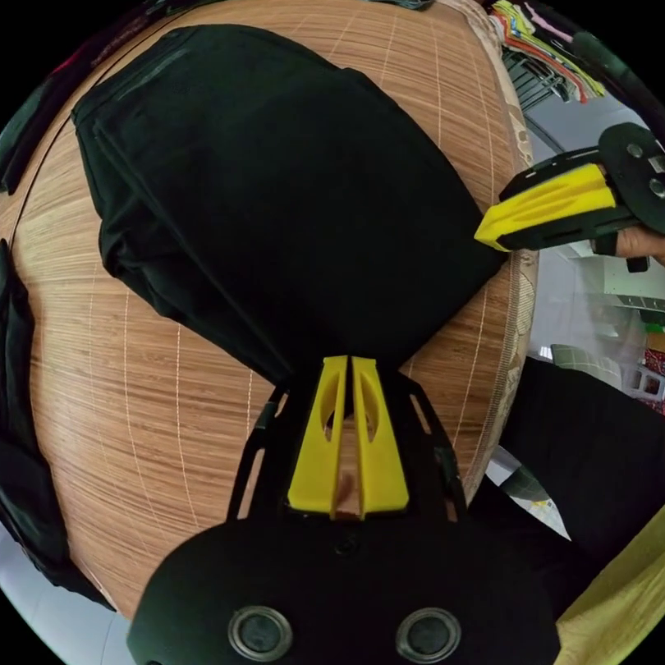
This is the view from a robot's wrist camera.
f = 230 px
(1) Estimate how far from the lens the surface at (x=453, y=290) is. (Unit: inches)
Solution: ~7.0 inches
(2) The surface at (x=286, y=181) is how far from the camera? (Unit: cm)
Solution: ~15.3 centimeters
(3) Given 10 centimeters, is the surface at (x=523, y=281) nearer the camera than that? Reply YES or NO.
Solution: NO
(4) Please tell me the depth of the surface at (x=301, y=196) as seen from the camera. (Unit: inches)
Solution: ~6.1 inches
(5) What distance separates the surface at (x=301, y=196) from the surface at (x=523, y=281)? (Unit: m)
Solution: ~0.236 meters
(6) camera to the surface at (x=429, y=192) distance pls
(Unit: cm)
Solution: ~16.7 centimeters
